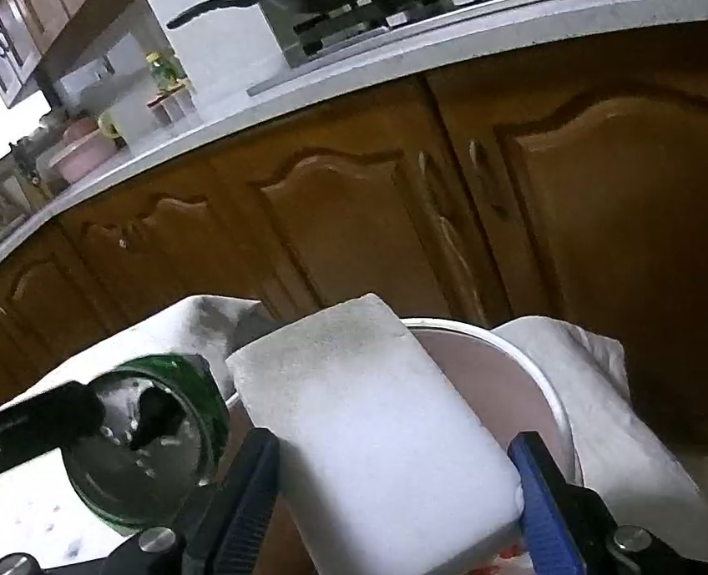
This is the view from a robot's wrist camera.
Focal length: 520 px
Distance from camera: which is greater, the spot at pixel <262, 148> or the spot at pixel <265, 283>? spot at pixel <265, 283>
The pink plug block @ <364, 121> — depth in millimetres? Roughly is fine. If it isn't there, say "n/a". n/a
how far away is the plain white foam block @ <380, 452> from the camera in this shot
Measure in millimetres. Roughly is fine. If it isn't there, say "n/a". 111
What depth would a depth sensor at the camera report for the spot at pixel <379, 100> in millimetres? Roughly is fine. 622
